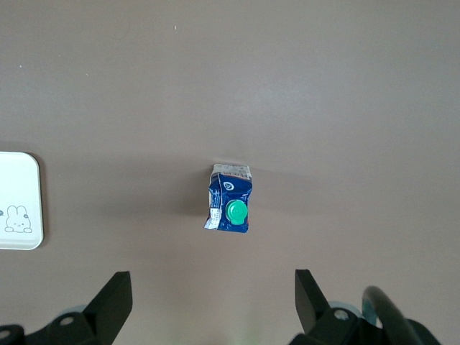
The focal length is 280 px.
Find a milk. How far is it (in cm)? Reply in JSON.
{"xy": [230, 207], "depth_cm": 40.5}
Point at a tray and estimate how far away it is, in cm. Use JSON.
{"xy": [19, 202], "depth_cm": 60.9}
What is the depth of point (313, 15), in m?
0.548
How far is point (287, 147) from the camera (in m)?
0.594
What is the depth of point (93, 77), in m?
0.570
